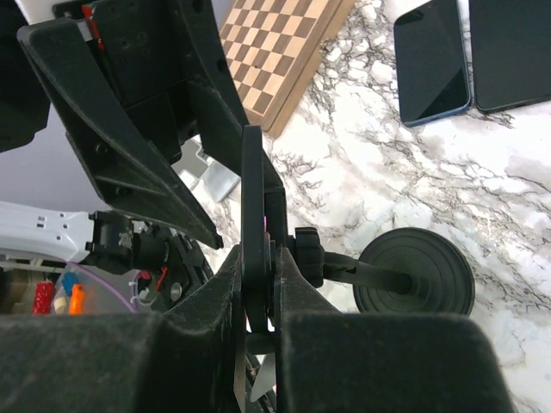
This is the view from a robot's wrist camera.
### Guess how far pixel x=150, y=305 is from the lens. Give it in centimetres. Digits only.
60.9

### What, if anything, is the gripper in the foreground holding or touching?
A black object with a round base

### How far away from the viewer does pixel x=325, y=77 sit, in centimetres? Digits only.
47.1

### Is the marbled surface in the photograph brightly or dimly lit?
The marbled surface is brightly lit.

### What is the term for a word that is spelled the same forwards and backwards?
Such a word is called a palindrome.

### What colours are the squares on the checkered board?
Brown and light tan

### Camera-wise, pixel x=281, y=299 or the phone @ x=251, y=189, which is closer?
pixel x=281, y=299

